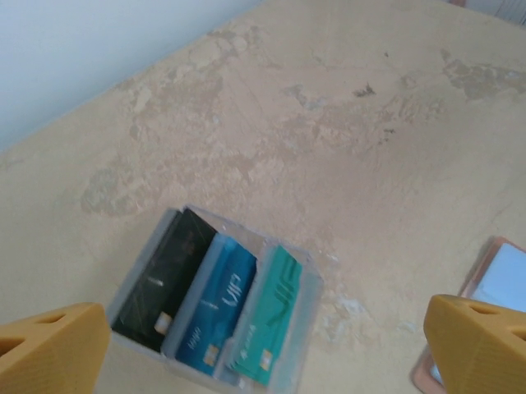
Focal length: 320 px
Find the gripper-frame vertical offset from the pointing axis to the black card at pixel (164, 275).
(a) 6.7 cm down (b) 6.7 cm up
a
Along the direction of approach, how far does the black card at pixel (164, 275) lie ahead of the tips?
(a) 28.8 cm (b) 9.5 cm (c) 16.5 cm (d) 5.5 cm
b
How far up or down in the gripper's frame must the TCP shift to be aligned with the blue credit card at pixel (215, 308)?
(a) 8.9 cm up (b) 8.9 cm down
b
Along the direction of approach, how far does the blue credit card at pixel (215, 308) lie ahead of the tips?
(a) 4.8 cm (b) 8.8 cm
b
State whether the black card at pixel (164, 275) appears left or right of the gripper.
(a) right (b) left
b
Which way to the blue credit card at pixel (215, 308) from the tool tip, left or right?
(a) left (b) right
a
